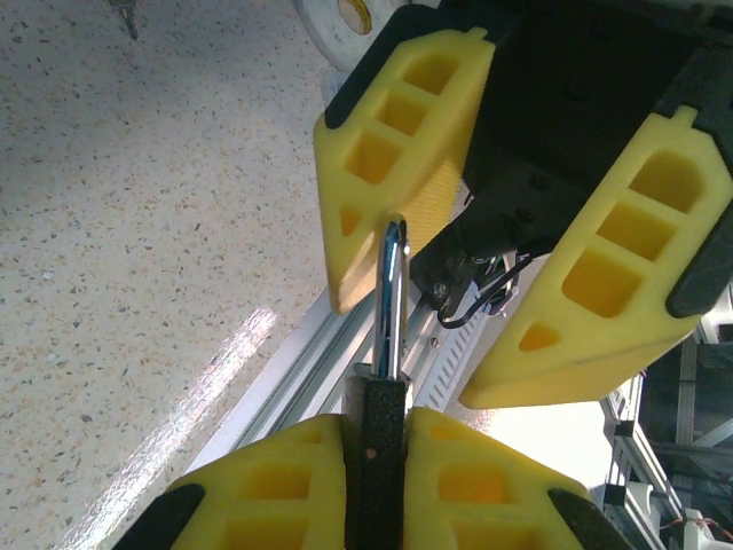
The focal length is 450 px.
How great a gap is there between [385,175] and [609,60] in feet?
0.198

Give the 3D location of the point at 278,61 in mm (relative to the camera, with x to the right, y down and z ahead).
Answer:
(-69, -168, 349)

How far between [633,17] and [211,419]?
273 millimetres

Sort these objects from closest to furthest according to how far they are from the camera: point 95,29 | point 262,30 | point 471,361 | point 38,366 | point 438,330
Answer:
1. point 38,366
2. point 95,29
3. point 262,30
4. point 438,330
5. point 471,361

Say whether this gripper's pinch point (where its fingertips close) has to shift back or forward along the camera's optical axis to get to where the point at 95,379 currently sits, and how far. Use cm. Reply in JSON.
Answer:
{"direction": "forward", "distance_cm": 13.9}

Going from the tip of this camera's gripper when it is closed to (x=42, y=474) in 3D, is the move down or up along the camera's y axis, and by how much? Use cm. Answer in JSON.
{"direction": "down", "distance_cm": 6.2}

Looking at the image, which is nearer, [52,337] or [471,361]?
[52,337]

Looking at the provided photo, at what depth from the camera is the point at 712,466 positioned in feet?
9.063

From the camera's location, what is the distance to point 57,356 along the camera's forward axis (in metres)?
0.223

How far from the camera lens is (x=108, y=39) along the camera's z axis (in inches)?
10.36

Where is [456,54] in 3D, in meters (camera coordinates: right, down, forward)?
(0.020, -0.048, 0.098)

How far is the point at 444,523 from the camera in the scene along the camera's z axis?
2.19 inches

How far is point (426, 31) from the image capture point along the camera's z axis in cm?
10.2

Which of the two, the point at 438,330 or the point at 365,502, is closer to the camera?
the point at 365,502

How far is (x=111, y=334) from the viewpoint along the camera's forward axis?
240 mm

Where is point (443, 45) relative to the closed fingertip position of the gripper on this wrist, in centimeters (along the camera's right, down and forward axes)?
(1.6, -8.5, 0.6)

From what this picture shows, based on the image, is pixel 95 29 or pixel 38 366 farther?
pixel 95 29

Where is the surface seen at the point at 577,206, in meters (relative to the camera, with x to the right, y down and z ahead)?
(0.063, -0.020, 0.133)

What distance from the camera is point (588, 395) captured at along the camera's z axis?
8.4 centimetres

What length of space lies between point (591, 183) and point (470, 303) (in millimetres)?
355

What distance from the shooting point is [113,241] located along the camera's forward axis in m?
0.248

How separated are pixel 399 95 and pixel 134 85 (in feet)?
0.788

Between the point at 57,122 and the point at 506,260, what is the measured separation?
0.428 meters

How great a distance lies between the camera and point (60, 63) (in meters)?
0.244

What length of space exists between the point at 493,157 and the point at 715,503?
11.756 ft

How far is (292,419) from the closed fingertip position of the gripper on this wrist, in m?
0.231

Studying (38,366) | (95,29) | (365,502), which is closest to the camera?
(365,502)
